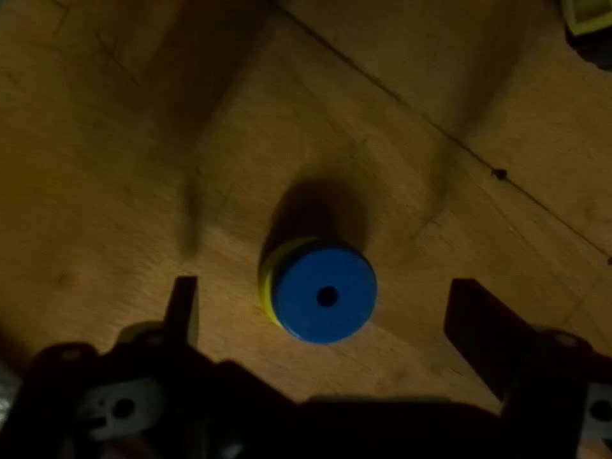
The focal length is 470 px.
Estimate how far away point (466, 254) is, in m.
0.182
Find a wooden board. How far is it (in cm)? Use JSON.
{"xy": [69, 169], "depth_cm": 15.9}
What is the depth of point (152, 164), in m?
0.161
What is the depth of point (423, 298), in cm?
18.5
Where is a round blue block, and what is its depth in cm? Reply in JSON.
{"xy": [324, 285], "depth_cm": 15.4}
